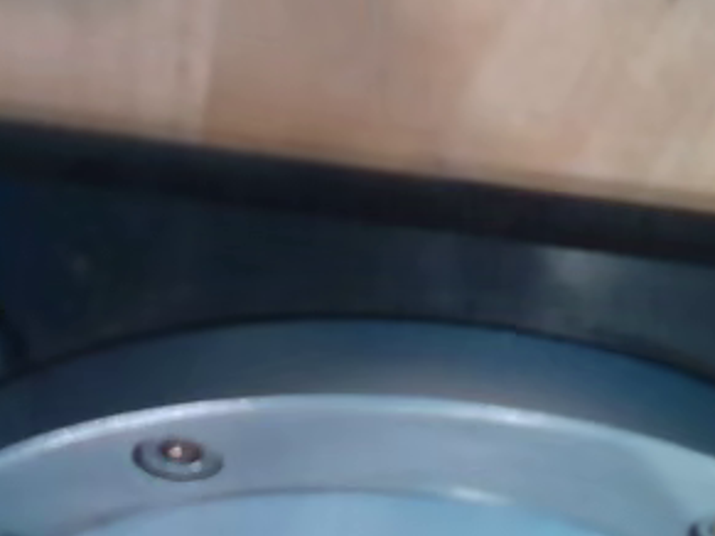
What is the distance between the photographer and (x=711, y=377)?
0.477 feet

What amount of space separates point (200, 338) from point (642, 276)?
0.04m

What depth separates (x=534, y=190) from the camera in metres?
0.14

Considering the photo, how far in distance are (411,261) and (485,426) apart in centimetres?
1.6

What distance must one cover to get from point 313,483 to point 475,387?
0.02m

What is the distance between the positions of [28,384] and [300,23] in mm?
45

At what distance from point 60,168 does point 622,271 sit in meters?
0.05

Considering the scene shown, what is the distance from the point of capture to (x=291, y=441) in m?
0.14

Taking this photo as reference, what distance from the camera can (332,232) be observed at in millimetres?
134

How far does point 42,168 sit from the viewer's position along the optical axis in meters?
0.13

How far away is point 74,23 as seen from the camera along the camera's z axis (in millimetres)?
122

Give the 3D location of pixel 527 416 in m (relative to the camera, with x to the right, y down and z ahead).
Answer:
(0.015, 0.013, 0.136)

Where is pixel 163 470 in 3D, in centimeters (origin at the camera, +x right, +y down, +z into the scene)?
(-1.9, 2.0, 14.5)

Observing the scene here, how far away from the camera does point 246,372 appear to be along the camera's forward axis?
13.4 cm

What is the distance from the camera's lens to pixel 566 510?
0.482ft

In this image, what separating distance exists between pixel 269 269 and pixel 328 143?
0.01m

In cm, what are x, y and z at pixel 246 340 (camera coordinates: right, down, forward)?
(-1.0, 0.7, 13.5)

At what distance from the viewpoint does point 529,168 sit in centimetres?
13.5
